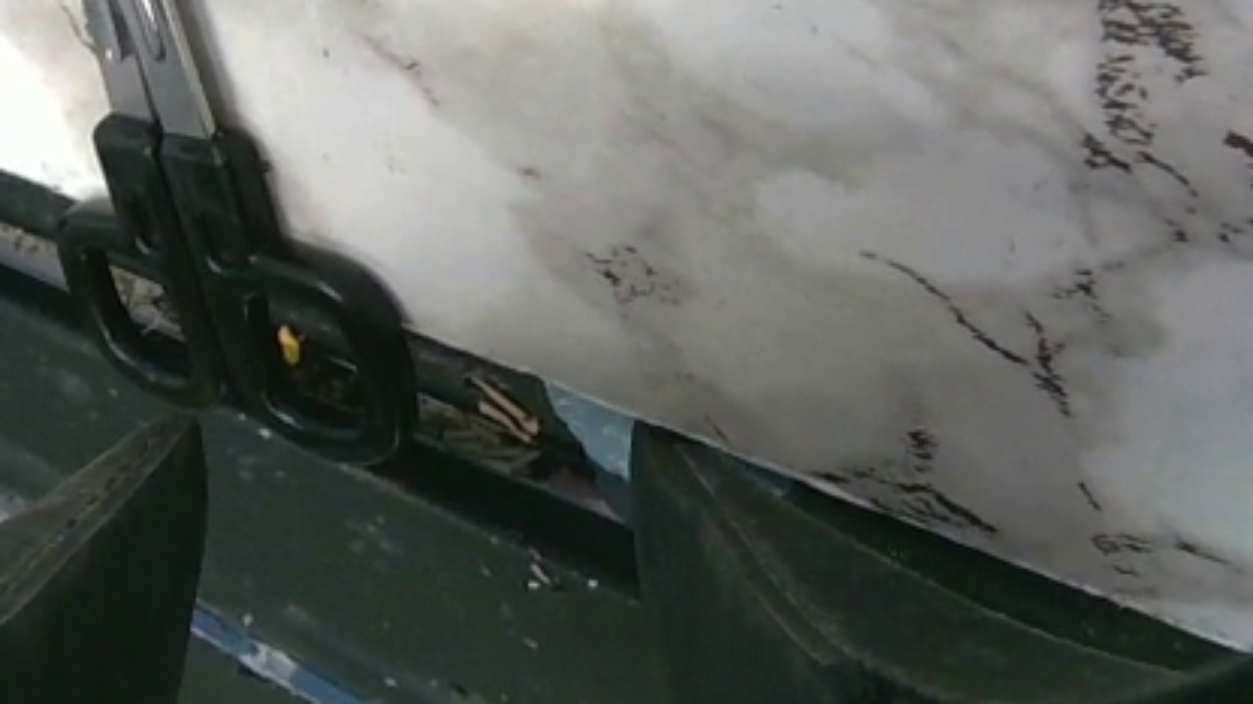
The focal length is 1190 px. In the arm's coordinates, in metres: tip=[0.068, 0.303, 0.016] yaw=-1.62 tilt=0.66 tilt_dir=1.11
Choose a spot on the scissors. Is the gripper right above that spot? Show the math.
Scissors: pixel (185, 219)
Where the gripper would land: (436, 421)
Gap right in the image ≈ -0.035 m
Gap up in the image ≈ 0.021 m
Image right, in the arm's axes = (cos(yaw), sin(yaw)) = (cos(-1.62), sin(-1.62)) = (-0.049, -0.999)
Image up, in the arm's axes = (-sin(yaw), cos(yaw)) = (0.999, -0.049)
Move = gap right * image right + gap up * image up = -0.035 * (-0.049, -0.999) + 0.021 * (0.999, -0.049) = (0.023, 0.034) m
Target = tip + move = (0.068, 0.303) + (0.023, 0.034) = (0.091, 0.337) m
Distance to move = sqrt(0.023^2 + 0.034^2) = 0.041 m
Lined up (within 0.02 m)? 0.041 >= 0.02, so no
